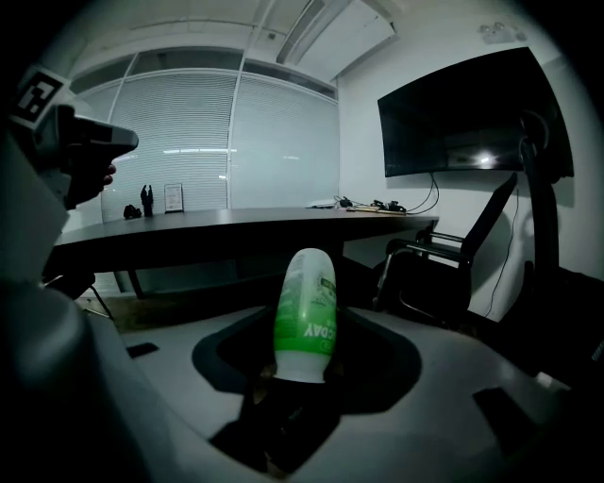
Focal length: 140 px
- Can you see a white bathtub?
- no
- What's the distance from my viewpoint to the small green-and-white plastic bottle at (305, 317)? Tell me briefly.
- 0.08 metres.
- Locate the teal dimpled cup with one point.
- This image doesn't seem to have a teal dimpled cup in it.
